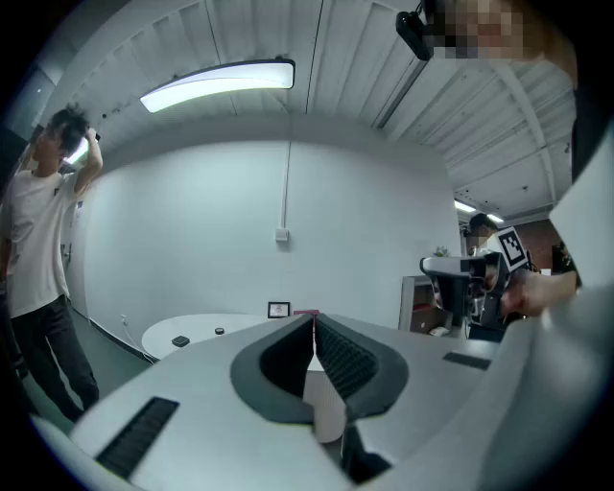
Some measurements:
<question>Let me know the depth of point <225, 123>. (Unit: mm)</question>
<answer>about 1076 millimeters</answer>
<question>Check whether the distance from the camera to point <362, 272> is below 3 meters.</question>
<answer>yes</answer>
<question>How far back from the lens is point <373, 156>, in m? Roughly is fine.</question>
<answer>about 1.19 meters</answer>
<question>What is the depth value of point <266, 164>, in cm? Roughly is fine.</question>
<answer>about 107 centimeters</answer>
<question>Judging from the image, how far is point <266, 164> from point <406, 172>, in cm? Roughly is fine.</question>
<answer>about 135 centimeters</answer>
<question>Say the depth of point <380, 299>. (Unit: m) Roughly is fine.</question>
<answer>about 1.05 meters</answer>
